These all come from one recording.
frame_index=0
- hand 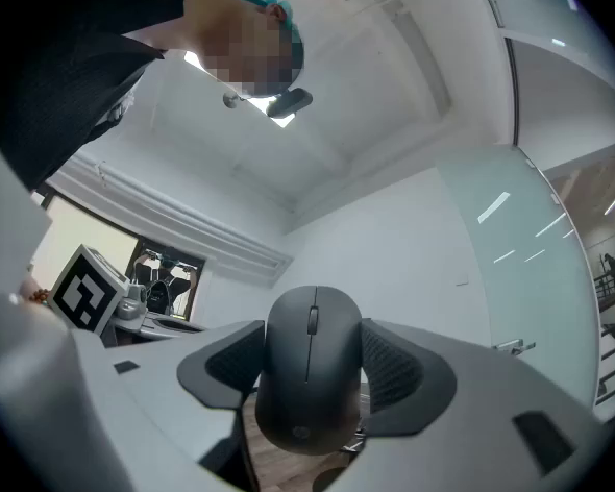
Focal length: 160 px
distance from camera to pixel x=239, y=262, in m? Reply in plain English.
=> Depth: 2.13 meters.
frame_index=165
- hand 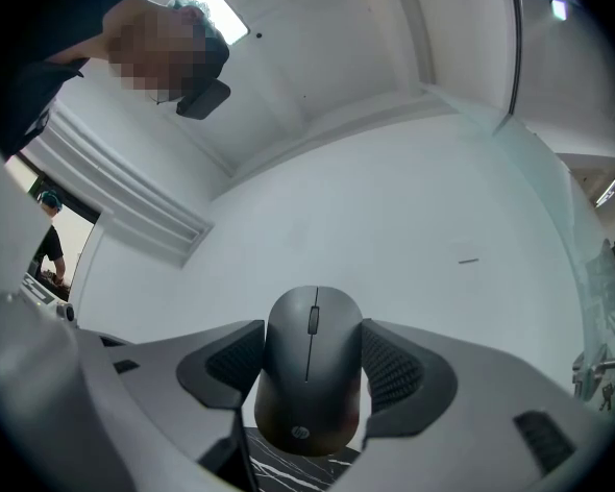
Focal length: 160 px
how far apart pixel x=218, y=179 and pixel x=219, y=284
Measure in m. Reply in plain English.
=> Straight line: 1.66 meters.
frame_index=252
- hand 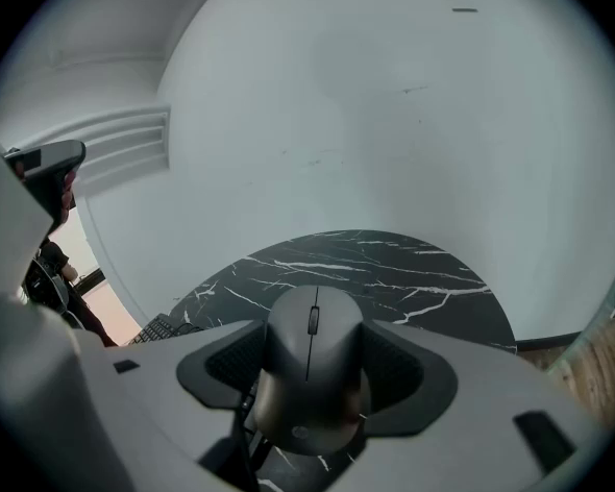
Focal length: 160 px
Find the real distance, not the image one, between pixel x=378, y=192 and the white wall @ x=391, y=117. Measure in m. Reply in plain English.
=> 0.24 meters or so.
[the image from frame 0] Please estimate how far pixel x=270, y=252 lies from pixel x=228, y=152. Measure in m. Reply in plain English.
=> The distance is about 1.69 meters.
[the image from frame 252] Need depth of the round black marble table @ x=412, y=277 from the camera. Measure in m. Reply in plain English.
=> 0.29 meters from the camera.
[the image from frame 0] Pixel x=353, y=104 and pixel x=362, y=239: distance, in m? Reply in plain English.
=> Around 1.65 meters.
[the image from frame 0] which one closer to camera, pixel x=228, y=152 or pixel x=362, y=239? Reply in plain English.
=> Should be pixel x=362, y=239.
